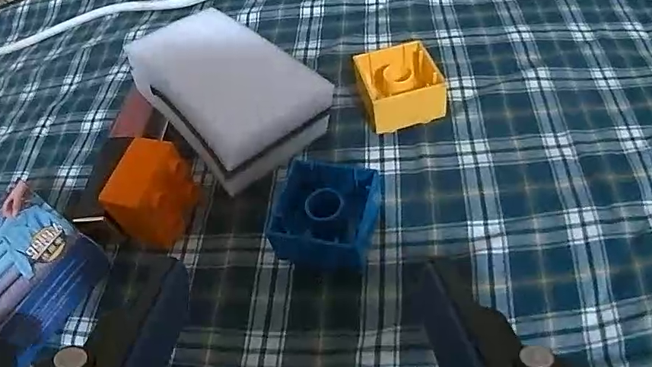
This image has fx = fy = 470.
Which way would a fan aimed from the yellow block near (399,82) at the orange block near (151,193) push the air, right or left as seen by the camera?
Left
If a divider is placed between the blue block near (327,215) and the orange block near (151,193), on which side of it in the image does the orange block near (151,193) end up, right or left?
Left
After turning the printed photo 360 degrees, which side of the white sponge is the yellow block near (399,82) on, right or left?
Right
